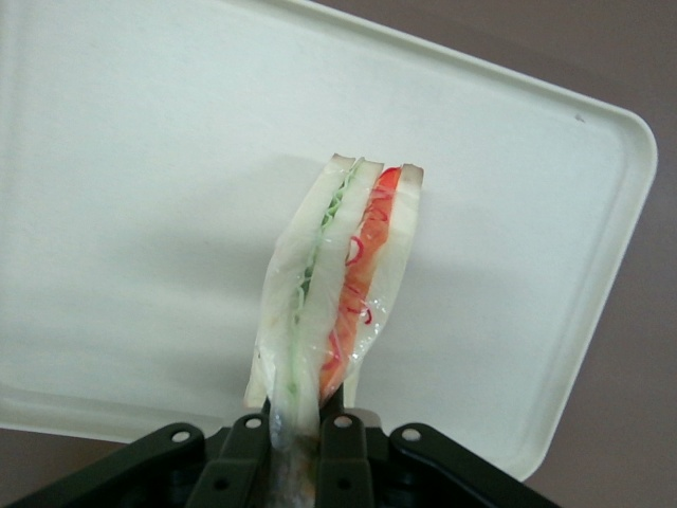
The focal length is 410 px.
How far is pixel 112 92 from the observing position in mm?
214

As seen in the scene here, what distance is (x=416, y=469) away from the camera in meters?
0.101

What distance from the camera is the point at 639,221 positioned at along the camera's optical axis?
271 mm

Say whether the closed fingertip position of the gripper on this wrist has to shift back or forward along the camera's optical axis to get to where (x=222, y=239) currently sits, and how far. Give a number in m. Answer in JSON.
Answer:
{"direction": "forward", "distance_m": 0.074}

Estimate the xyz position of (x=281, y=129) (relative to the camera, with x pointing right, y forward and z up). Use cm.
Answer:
(-3.3, 23.0, 7.3)

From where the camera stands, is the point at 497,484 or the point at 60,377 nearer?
the point at 497,484

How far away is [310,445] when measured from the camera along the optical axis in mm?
121

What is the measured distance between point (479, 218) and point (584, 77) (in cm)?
10.5

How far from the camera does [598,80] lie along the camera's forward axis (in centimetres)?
24.8

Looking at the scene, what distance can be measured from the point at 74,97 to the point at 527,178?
0.260 metres

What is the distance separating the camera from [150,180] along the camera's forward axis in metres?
0.226

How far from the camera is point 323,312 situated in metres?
0.137

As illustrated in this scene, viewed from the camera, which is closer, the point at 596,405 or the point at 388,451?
the point at 388,451

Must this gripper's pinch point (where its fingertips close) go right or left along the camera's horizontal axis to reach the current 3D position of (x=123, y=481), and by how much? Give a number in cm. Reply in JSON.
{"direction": "left", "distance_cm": 3.8}

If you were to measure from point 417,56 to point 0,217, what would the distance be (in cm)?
24.4

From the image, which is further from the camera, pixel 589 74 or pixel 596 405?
pixel 596 405

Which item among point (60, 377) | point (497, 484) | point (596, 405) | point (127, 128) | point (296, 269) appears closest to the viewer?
point (497, 484)

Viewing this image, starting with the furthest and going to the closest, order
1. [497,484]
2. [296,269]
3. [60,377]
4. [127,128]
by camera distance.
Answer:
[60,377] > [127,128] > [296,269] > [497,484]

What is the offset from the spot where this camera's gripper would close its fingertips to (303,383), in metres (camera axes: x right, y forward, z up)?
(0.000, -0.036, 0.014)

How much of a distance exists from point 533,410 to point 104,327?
28.8 cm

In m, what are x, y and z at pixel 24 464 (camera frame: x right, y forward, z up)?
(-0.194, 0.252, -0.126)

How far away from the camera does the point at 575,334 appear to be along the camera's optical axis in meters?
0.278

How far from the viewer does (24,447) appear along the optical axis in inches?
9.82

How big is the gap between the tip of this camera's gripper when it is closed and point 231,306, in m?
0.102

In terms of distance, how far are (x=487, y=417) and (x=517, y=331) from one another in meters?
0.066

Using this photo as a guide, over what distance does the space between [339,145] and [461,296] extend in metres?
0.123

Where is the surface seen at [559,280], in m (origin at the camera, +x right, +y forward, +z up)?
(0.145, 0.271, -0.014)
